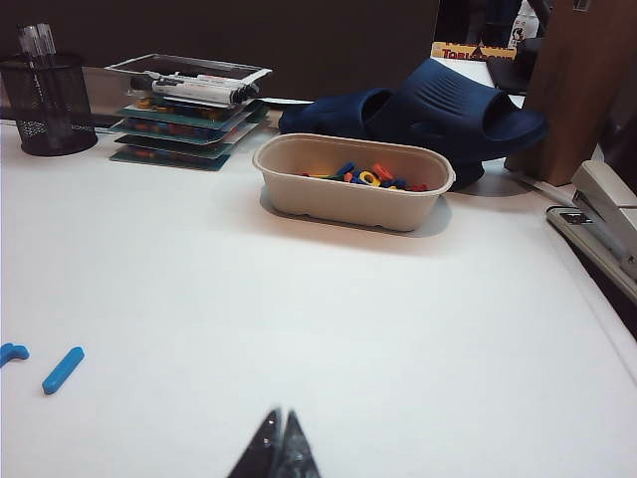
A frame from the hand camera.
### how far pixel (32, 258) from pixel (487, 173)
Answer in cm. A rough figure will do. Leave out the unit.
48

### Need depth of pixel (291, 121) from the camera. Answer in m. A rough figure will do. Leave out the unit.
0.58

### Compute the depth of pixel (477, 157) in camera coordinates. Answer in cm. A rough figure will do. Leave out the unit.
47

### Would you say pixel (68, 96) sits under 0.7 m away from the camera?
yep

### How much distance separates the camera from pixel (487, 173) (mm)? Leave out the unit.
553

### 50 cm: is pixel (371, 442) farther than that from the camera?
nope

